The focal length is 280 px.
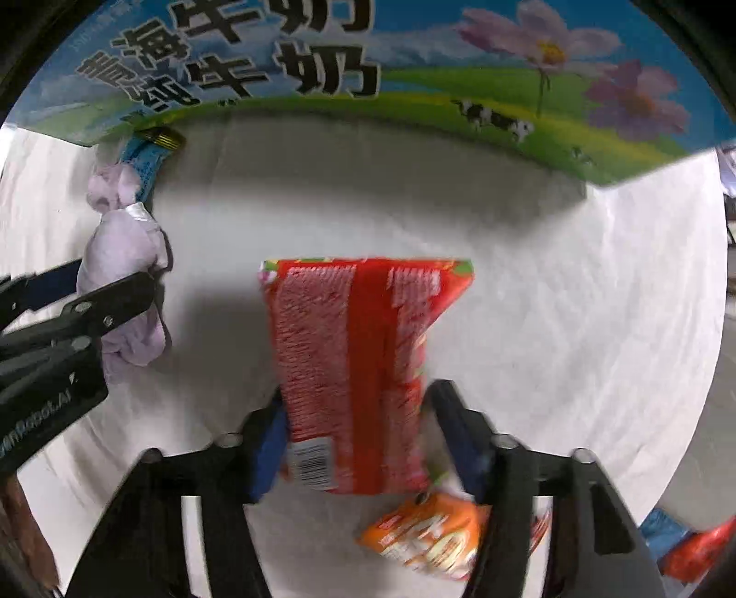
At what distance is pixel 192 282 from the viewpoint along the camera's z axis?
0.11 meters

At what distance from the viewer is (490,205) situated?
10.1cm

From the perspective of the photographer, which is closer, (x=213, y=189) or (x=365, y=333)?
(x=365, y=333)

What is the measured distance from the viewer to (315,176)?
0.10 meters

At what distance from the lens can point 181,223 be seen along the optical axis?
10.7 cm

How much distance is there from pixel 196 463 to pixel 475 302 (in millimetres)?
112

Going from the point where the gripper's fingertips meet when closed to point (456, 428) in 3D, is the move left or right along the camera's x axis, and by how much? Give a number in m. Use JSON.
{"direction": "right", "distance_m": 0.029}

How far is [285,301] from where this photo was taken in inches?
3.27

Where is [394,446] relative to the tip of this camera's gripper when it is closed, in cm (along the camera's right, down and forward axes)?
(0.9, 1.2, -3.6)

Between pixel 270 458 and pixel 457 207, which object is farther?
pixel 457 207

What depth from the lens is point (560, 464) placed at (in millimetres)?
60

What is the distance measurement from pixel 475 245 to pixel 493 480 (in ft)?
0.27

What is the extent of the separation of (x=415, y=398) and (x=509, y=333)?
0.05 metres

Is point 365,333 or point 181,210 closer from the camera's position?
point 365,333

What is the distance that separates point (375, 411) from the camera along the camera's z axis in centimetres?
9.0

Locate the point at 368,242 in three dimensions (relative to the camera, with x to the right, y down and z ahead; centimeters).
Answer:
(0.1, -2.6, 10.5)

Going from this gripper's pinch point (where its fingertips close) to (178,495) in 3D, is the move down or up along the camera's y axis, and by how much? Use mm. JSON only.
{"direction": "down", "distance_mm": 18}

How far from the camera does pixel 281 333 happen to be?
0.09 meters

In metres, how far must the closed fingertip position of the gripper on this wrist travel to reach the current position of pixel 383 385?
0.04

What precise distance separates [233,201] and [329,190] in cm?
4.2

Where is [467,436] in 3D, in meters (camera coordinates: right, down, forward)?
(0.031, 0.039, 0.078)

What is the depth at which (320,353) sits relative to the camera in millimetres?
86

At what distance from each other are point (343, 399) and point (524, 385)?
0.08 m

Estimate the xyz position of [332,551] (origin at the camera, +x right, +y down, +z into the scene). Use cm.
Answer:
(-1.9, 13.5, 11.6)
